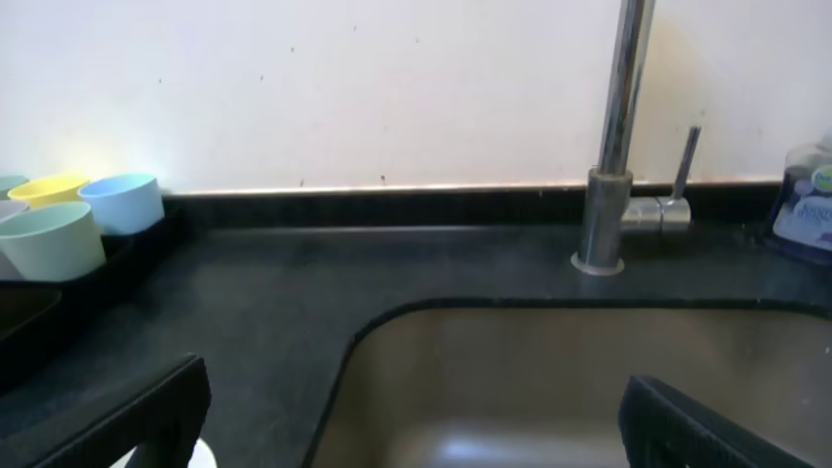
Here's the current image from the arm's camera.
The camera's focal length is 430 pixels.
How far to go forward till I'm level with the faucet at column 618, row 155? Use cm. around 29 cm
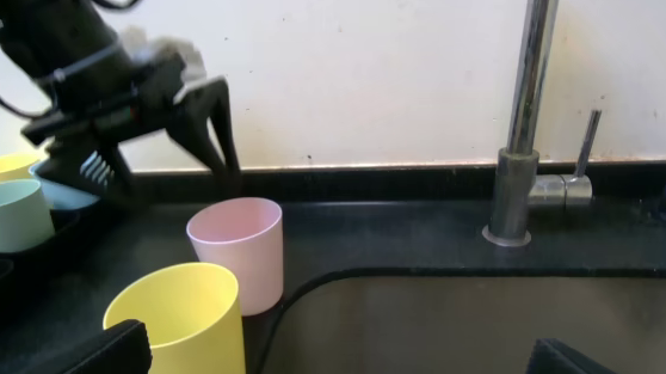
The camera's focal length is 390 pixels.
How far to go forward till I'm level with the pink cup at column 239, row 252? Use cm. around 17 cm
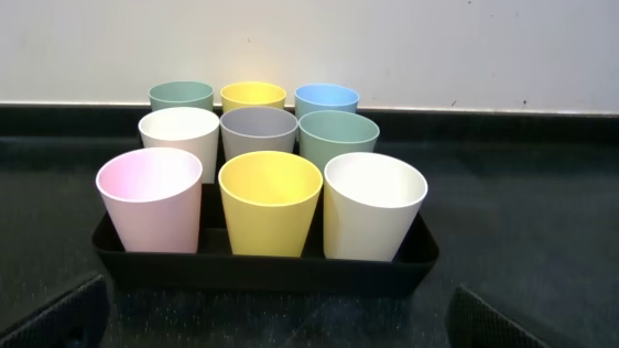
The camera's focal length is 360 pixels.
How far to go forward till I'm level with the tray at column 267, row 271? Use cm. around 14 cm
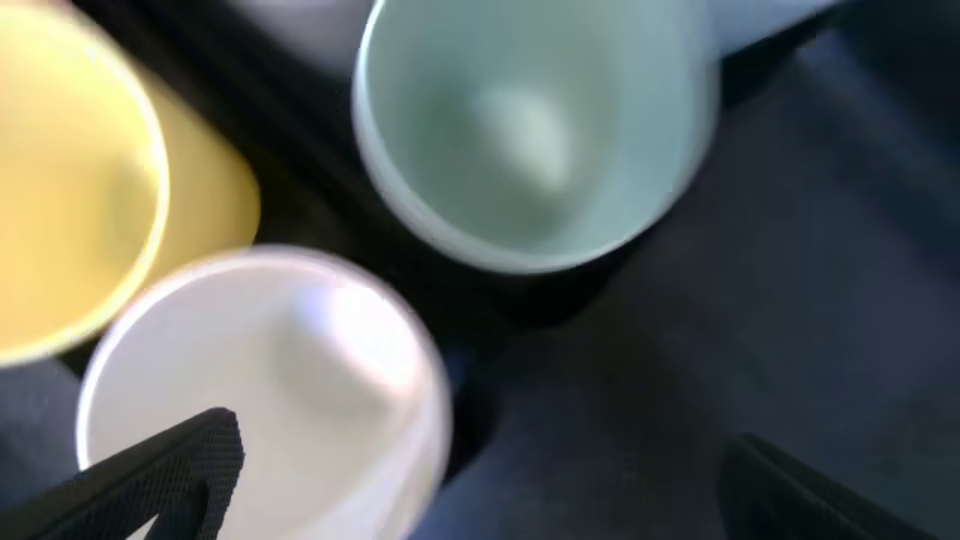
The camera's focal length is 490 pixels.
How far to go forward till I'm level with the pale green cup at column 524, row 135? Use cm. around 12 cm
